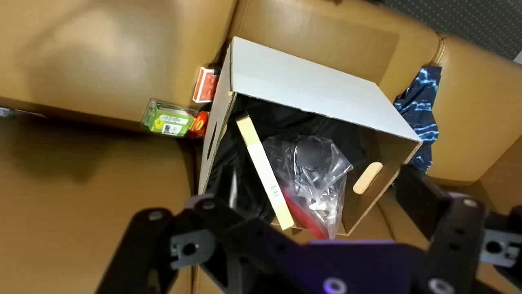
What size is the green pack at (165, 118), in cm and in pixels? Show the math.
Actual size ≈ 11.9 cm
Edges: (144, 112), (191, 126)
Size in pixels = √((191 − 144)² + (126 − 112)²) = 49 px
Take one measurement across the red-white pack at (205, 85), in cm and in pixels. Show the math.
Actual size ≈ 9.1 cm
Edges: (201, 103), (210, 68)
Size in pixels = √((210 − 201)² + (103 − 68)²) = 36 px
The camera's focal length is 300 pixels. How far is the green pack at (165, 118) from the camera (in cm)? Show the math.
Depth = focal length × actual size ÷ size in pixels = 300 × 11.9 ÷ 49 = 72.9 cm
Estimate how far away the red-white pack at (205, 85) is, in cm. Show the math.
Depth = focal length × actual size ÷ size in pixels = 300 × 9.1 ÷ 36 = 75.8 cm
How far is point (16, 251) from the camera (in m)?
0.499
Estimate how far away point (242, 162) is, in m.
0.657
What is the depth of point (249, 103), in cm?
65.6
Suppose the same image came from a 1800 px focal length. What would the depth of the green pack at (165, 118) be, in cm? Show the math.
Depth = focal length × actual size ÷ size in pixels = 1800 × 11.9 ÷ 49 = 437.1 cm
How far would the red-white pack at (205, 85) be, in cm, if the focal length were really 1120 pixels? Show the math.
Depth = focal length × actual size ÷ size in pixels = 1120 × 9.1 ÷ 36 = 283.1 cm
